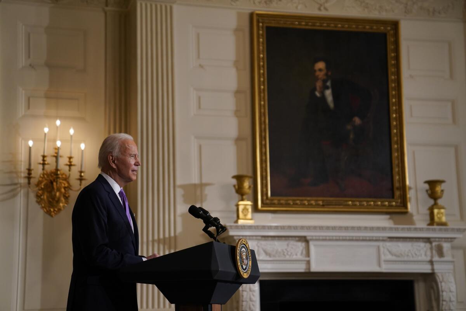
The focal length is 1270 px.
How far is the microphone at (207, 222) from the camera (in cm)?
557.0
